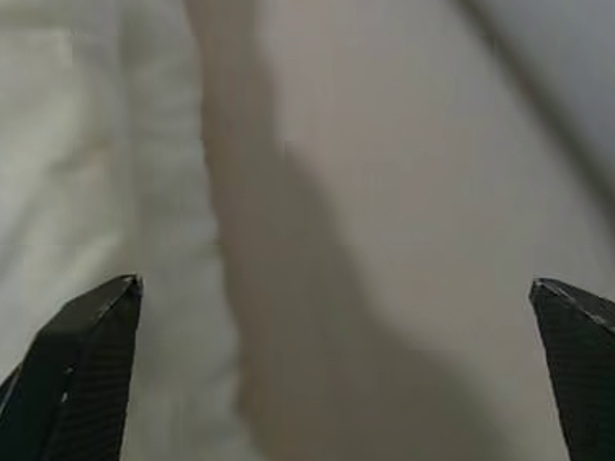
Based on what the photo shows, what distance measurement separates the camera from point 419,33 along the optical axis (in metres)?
0.23

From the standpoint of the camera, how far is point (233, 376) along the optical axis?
0.522ft

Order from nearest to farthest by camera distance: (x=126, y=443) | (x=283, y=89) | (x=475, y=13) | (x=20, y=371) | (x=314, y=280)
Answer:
1. (x=20, y=371)
2. (x=126, y=443)
3. (x=314, y=280)
4. (x=283, y=89)
5. (x=475, y=13)

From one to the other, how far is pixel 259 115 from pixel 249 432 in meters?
0.10

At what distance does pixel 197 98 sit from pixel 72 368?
0.428ft

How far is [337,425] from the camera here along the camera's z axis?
0.17 meters

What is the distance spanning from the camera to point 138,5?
0.632 feet

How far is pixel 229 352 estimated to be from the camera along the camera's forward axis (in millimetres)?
162

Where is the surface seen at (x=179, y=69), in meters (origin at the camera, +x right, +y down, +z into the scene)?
(-0.039, -0.048, 0.197)

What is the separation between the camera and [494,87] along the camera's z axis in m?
0.23

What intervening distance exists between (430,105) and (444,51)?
0.02m

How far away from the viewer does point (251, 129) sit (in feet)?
0.69

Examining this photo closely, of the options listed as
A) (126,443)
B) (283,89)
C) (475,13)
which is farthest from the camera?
(475,13)

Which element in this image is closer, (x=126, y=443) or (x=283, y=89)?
(x=126, y=443)

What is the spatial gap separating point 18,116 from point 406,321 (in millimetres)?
114

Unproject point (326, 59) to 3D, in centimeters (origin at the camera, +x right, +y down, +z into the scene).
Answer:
(0.6, -5.7, 22.2)

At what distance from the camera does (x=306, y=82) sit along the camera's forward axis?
0.718 feet

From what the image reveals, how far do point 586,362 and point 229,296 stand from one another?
0.10m

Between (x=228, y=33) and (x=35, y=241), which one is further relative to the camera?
(x=228, y=33)

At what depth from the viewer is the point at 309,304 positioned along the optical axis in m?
0.19

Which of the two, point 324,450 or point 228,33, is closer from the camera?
point 324,450

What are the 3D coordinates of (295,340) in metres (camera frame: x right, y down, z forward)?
(-0.004, 0.030, 0.182)

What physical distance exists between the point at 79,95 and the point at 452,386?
0.397ft
